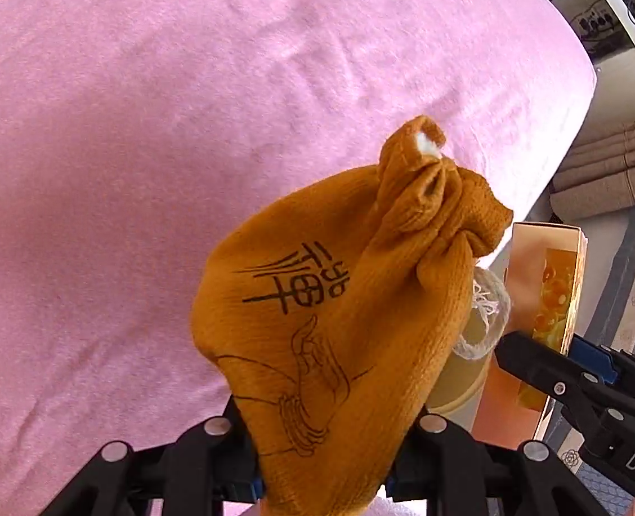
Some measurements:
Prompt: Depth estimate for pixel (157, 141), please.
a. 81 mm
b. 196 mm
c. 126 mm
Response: b

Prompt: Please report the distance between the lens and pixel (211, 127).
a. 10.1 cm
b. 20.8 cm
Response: b

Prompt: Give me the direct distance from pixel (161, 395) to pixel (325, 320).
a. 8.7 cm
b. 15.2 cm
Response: b

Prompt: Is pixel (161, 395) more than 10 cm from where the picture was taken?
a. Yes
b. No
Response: a

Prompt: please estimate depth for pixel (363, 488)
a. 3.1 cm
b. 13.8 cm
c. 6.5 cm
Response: c

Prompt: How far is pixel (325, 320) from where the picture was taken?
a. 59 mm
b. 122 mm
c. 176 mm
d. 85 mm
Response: d

